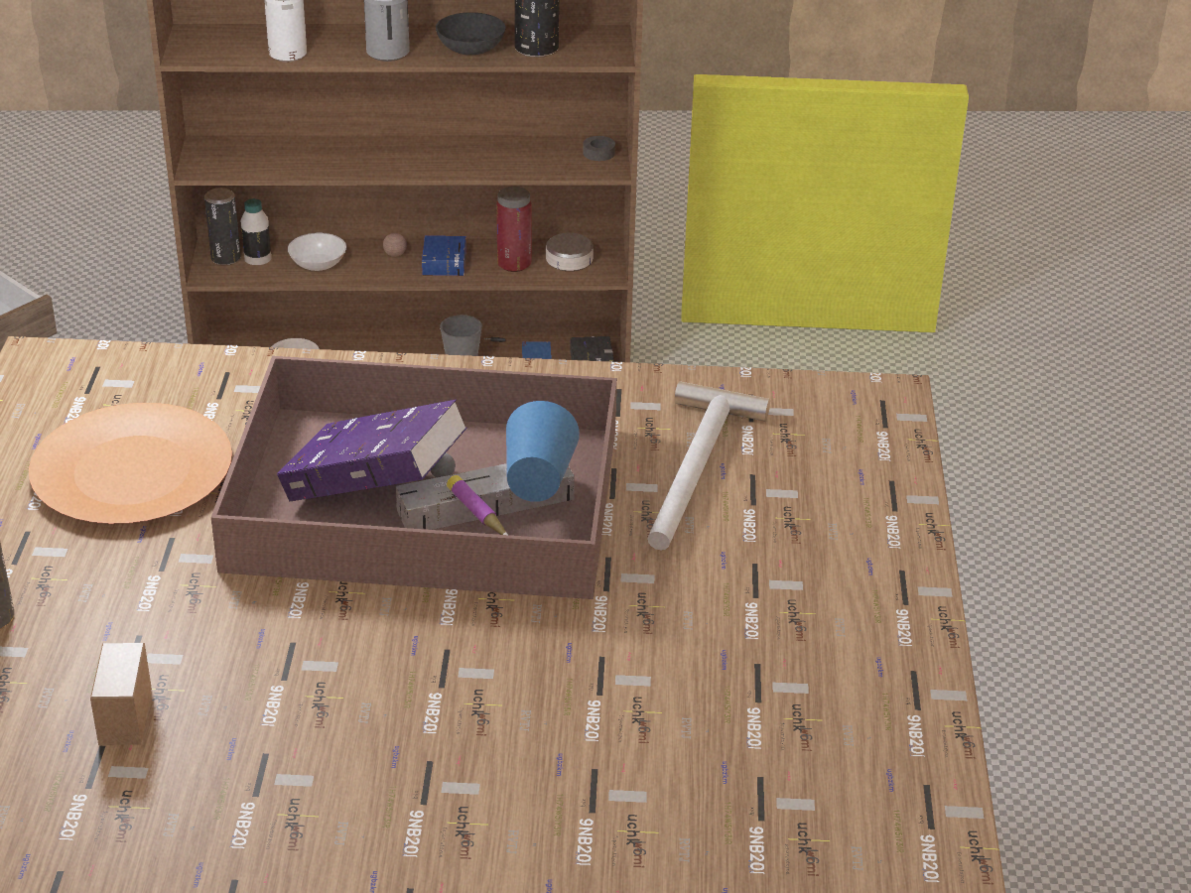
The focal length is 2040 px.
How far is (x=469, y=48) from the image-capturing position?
3.367m

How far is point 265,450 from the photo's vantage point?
2.330 meters

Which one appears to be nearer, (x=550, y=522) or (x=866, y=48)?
(x=550, y=522)

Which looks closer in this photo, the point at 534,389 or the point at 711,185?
the point at 534,389

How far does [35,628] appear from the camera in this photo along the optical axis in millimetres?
2086

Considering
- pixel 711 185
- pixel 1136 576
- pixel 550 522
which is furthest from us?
pixel 711 185

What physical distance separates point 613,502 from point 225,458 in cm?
44.0

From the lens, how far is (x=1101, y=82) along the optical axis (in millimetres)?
4652

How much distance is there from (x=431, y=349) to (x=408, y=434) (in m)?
1.664

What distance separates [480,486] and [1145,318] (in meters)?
2.160

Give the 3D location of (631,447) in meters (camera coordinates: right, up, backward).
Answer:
(0.042, -0.002, -2.353)

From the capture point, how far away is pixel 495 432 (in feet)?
7.766

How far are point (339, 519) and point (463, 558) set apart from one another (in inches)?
7.30

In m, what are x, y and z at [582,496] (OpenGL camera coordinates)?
(-0.015, -0.056, -2.273)

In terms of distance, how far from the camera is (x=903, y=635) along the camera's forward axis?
82.80 inches

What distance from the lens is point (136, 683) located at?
193.4cm

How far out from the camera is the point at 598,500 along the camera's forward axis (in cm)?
215.2
